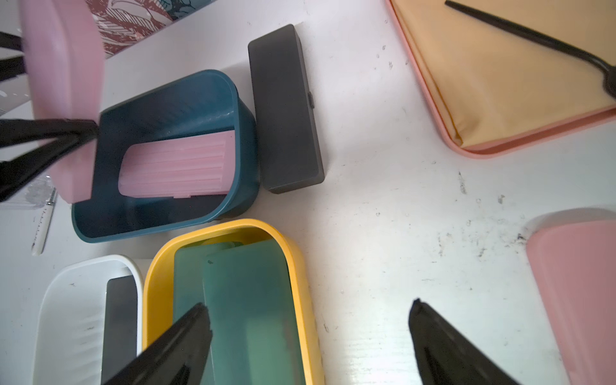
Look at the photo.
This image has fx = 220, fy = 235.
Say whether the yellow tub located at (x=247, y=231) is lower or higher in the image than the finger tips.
The yellow tub located at (x=247, y=231) is higher in the image.
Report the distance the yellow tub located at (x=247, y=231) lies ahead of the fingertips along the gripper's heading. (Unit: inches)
4.3 inches in the pointing direction.
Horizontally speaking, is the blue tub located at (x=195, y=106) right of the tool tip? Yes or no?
no
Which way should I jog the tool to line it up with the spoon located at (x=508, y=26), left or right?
Looks like right.
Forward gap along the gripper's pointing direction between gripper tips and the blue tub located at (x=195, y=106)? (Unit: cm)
I'd say 25.0 centimetres.
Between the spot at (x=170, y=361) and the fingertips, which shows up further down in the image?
In the image, the spot at (x=170, y=361) appears further down.
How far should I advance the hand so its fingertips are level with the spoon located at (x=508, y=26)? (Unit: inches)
7.9 inches forward.
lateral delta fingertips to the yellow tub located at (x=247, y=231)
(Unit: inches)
Looks like 2.4 inches to the left.
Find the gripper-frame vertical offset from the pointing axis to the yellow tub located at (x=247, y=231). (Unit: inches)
Shift 1.6 inches down.
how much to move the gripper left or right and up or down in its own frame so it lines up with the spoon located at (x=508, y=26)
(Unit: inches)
Go 7.8 inches to the right and 5.1 inches up.
